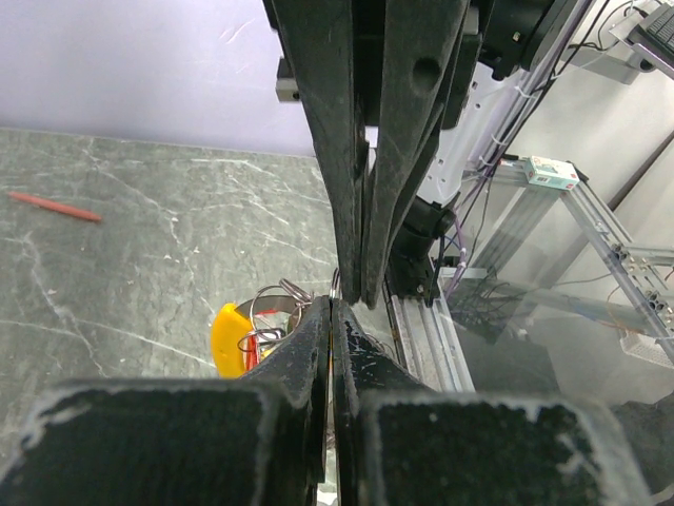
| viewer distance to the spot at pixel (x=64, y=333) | 49 centimetres |
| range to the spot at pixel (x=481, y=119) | 48 centimetres |
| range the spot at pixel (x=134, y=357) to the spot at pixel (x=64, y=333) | 9 centimetres |
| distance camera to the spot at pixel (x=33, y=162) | 67 centimetres |
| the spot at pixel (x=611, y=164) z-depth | 115 centimetres |
